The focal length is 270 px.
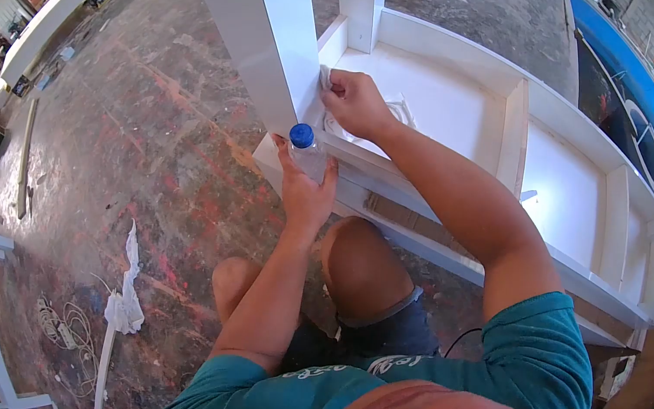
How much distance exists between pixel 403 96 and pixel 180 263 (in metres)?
0.978

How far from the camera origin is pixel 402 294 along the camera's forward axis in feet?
1.519

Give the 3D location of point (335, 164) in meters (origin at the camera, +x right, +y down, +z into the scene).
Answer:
(0.013, -0.062, 0.419)

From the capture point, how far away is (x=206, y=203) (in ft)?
3.271

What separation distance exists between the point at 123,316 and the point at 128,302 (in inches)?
2.96

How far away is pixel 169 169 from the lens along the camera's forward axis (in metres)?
1.051

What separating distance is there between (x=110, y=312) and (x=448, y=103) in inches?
57.77

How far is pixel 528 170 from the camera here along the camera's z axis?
21.75 inches

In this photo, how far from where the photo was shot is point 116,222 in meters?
0.984

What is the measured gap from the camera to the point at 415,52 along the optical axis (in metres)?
0.571

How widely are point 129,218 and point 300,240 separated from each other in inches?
41.69

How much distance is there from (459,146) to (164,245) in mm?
1096

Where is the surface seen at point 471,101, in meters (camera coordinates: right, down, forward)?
(0.345, -0.235, 0.531)

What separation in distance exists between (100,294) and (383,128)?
1.371 metres

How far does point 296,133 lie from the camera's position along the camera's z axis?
0.343 metres

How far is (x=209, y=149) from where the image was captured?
1060 millimetres

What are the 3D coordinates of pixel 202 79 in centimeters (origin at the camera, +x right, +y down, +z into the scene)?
(-65.7, -66.2, 119.6)

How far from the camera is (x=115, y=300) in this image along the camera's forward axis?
86.1cm
